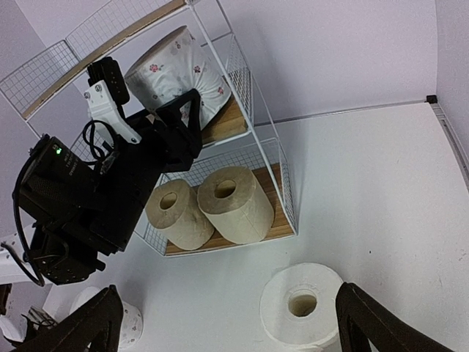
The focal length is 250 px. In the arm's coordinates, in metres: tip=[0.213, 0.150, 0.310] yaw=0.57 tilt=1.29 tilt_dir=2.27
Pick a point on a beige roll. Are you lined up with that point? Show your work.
Beige roll: at (231, 198)
Where the gripper would land if it went straight down: (308, 346)
Gap right in the picture ~ -0.081 m
Gap up in the picture ~ 0.241 m
Picture right, in the arm's axes = (cos(yaw), sin(yaw)) = (cos(0.57), sin(0.57)) = (0.842, 0.540)
Picture up, in the arm's axes = (-sin(yaw), cos(yaw)) = (-0.540, 0.842)
Move = gap right * picture right + gap up * picture up = -0.081 * (0.842, 0.540) + 0.241 * (-0.540, 0.842) = (-0.198, 0.159) m
Goal = tip + move = (0.213, 0.150) + (-0.198, 0.159) = (0.015, 0.309) m
Length of the move = sqrt((-0.198)**2 + 0.159**2) = 0.254 m
Lined up (within 0.02 m)? 0.254 >= 0.02, so no
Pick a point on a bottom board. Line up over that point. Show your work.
Bottom board: at (281, 229)
Where the gripper would land if it went straight down: (308, 346)
Gap right in the picture ~ -0.028 m
Gap up in the picture ~ 0.228 m
Picture right, in the arm's axes = (cos(yaw), sin(yaw)) = (cos(0.57), sin(0.57)) = (0.842, 0.540)
Picture up, in the arm's axes = (-sin(yaw), cos(yaw)) = (-0.540, 0.842)
Move = gap right * picture right + gap up * picture up = -0.028 * (0.842, 0.540) + 0.228 * (-0.540, 0.842) = (-0.147, 0.177) m
Goal = tip + move = (0.213, 0.150) + (-0.147, 0.177) = (0.066, 0.327) m
Length of the move = sqrt((-0.147)**2 + 0.177**2) = 0.230 m
Lined up before moving (within 0.02 m)? 0.230 >= 0.02, so no
